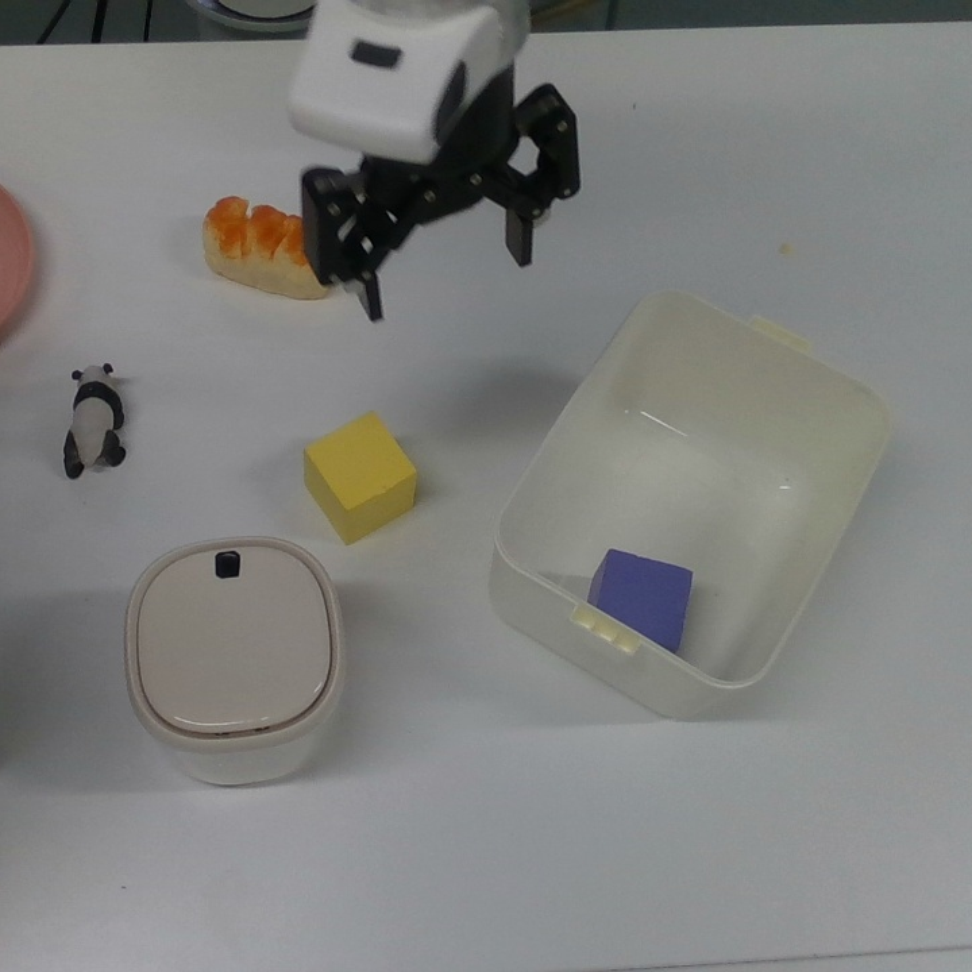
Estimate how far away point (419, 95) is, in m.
0.481
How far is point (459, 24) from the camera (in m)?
0.485
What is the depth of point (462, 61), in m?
0.491
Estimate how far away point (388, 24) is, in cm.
49.0
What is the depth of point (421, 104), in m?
0.480
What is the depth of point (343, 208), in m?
0.602
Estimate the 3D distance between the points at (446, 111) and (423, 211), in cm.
11.3
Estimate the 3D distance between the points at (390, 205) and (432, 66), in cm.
12.9
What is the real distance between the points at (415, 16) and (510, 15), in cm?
4.5
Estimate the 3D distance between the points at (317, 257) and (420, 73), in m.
0.154
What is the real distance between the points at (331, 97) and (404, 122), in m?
0.033
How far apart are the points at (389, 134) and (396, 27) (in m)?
0.045
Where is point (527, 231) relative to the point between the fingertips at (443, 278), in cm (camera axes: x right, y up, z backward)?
4.5, 2.2, 2.4
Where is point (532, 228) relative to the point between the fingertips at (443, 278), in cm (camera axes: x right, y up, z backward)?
4.9, 2.5, 1.7
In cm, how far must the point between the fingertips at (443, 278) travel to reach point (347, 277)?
6.1
